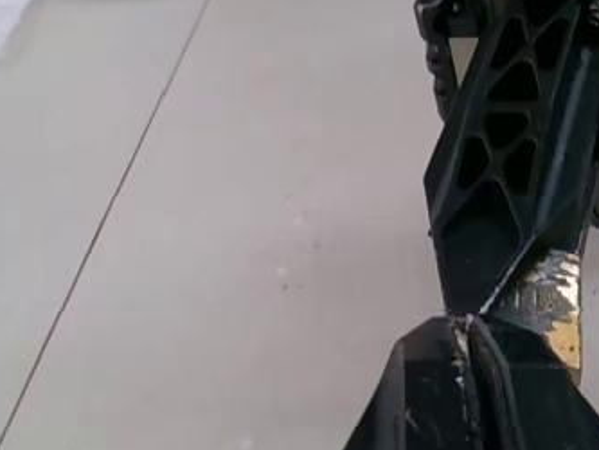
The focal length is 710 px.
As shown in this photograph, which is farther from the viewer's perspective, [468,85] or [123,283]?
[123,283]

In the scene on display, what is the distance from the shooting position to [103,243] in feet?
1.202

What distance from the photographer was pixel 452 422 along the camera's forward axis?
67mm

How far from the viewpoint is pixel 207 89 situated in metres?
0.473

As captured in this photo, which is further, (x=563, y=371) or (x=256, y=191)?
(x=256, y=191)

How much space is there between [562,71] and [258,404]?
0.185 m

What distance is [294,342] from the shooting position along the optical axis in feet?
0.965

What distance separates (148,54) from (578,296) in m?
0.461

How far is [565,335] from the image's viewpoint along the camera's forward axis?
104mm

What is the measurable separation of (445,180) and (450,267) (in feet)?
0.058

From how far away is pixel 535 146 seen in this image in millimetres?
121

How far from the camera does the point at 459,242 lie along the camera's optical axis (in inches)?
4.57

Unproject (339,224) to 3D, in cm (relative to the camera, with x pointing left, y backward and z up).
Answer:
(-2.0, -34.7, 0.0)

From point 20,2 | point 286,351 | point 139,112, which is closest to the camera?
point 286,351

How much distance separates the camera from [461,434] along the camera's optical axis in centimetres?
6.5

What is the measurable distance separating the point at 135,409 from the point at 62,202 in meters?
0.157

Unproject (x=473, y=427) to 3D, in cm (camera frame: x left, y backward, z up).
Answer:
(-1.7, -6.8, -2.0)

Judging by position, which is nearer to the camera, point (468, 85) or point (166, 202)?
point (468, 85)

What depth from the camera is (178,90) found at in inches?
18.83

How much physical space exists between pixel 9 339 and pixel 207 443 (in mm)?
114

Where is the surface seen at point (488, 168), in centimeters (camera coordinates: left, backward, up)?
(-3.3, -12.1, 1.0)

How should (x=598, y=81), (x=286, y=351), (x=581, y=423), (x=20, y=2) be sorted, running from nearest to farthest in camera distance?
1. (x=581, y=423)
2. (x=598, y=81)
3. (x=286, y=351)
4. (x=20, y=2)
